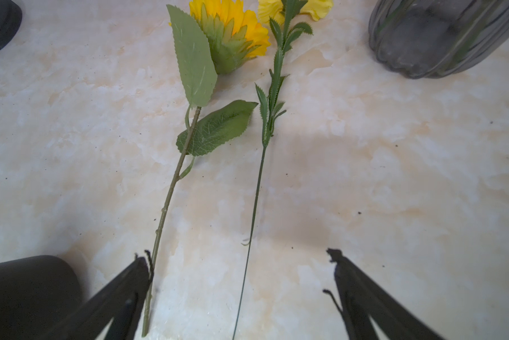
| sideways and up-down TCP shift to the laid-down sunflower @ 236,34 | Left: 0.6 cm and up: 10.9 cm. |
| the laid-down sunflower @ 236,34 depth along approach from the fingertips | 14.5 cm. |
